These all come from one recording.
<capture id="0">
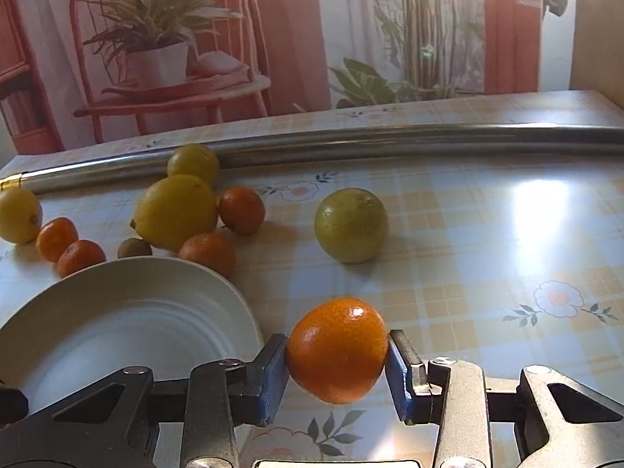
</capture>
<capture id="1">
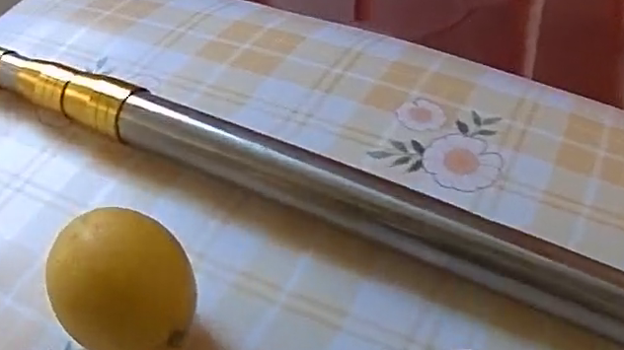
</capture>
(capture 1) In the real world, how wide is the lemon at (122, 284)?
60 mm.
